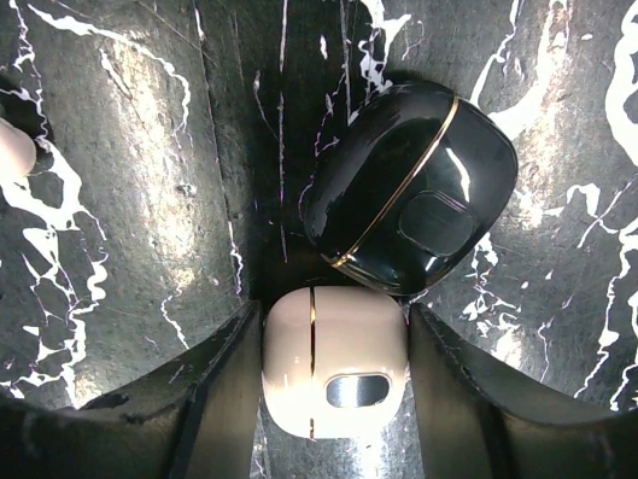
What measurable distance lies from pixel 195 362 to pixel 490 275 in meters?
0.097

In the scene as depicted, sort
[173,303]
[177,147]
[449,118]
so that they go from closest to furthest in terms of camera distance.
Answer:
[449,118] → [177,147] → [173,303]

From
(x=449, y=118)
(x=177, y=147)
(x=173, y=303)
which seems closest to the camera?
(x=449, y=118)

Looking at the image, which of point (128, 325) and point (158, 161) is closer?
point (158, 161)

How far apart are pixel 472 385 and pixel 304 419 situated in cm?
7.1

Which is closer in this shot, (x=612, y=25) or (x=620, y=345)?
(x=612, y=25)

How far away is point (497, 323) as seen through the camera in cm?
15.8

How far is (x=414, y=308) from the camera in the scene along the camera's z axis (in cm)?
13.8

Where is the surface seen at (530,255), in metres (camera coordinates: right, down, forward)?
(0.067, 0.005, 0.147)

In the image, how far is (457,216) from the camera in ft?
0.373

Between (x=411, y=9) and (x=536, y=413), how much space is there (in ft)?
0.313

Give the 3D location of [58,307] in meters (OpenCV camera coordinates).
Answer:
(-0.081, 0.021, 0.150)

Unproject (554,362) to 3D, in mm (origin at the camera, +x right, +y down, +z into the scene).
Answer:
(86, 45, 167)

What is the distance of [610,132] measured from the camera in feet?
0.425

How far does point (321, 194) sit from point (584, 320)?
0.107 metres

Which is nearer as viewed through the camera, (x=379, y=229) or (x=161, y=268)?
(x=379, y=229)

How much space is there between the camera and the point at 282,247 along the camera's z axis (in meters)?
0.143

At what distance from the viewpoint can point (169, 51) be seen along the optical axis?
0.386ft

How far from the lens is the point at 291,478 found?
0.191m

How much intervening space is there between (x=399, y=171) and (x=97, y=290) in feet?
0.328

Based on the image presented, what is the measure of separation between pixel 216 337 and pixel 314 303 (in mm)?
29

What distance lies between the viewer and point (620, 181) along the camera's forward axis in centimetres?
13.6

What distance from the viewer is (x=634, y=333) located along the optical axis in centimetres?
16.3
